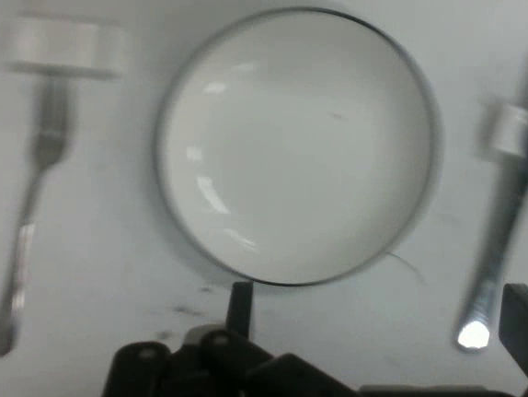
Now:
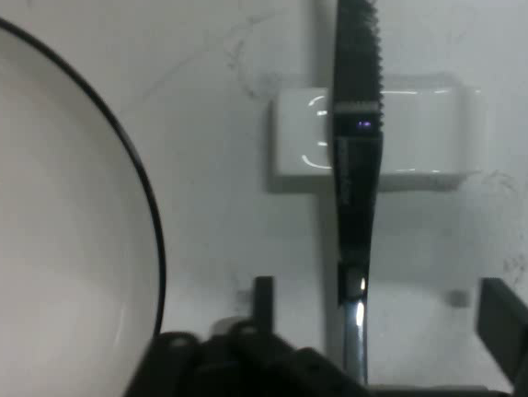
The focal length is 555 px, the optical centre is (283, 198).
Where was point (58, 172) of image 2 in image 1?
[371, 110]
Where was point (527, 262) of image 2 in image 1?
out of view
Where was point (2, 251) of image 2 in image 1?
[329, 145]
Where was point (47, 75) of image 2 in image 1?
[381, 57]
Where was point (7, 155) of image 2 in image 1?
[346, 95]
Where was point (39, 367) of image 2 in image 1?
[334, 210]
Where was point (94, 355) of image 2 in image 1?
[366, 211]
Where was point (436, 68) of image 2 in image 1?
out of view
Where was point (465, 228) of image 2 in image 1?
out of view
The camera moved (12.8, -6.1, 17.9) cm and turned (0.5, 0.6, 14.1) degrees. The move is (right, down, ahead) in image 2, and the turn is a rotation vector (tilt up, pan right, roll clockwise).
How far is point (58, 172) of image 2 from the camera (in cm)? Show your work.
In image 1: (371, 110)
Lens distortion: small
Without the rotation = (371, 110) rotated by (-0.5, -0.6, -14.1) degrees = (342, 97)
Parallax in x = 342 − 58 = 284 px
Pixels from centre = 342 − 283 = 59 px
Depth = (focal length × move right − pixels from centre × move ahead) ÷ parallax = (555 × 12.8 − 59 × 17.9) ÷ 284 = (7104 − 1056.1) ÷ 284 = 6047.9 ÷ 284 = 21.3 cm
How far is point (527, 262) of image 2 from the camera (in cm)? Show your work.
In image 1: out of view, so can't triangulate
Estimated depth ≈ 21.4 cm
